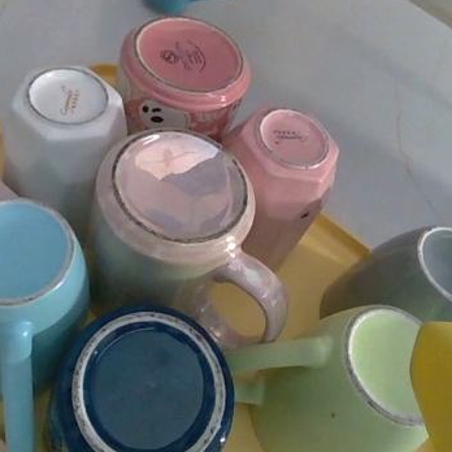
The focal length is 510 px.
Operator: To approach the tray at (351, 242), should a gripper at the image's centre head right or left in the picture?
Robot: Right.
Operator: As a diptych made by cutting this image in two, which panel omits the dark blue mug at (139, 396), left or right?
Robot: Right.
